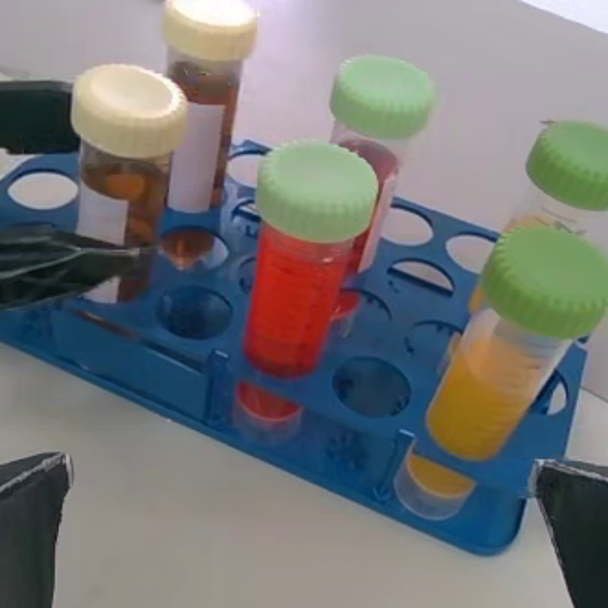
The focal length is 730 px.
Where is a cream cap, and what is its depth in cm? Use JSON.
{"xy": [129, 109], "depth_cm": 21.7}
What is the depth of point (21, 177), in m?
0.315
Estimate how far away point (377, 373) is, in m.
0.272
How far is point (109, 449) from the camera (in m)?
0.283
